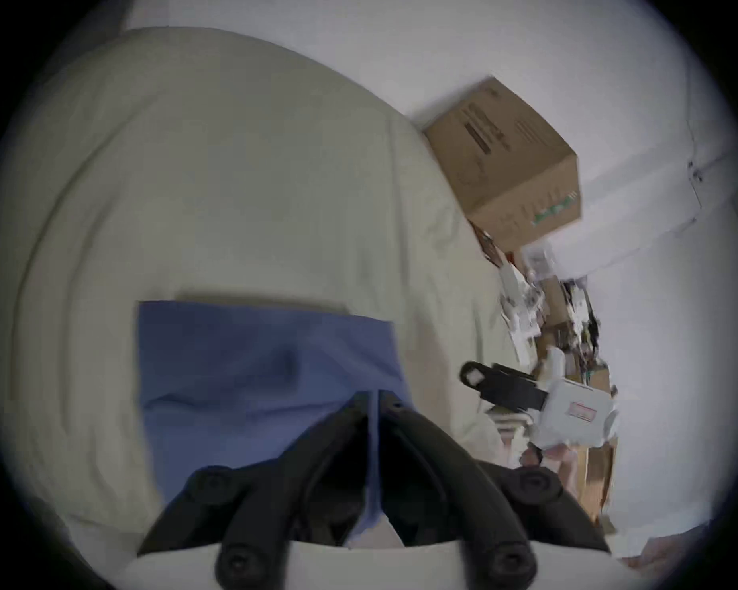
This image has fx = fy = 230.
For this image, determine the depth of the spot at 352,294.
Answer:
approx. 263 mm
Give me the range from the camera to the spot at 271,361.
Answer:
approx. 170 mm
I need to know which is nearer the camera, the spot at 556,186 or the spot at 558,251.
Answer:
the spot at 556,186
Does the spot at 222,262 lie beyond 300 mm of the camera? (Y/N)
Answer:
N
depth of the spot at 500,144
Answer:
approx. 647 mm
Determine whether the spot at 539,450 is positioned at a distance of less than 140 mm from the camera. (Y/N)
Answer:
N
need distance the spot at 222,262 to the spot at 500,144
Answer:
approx. 962 mm
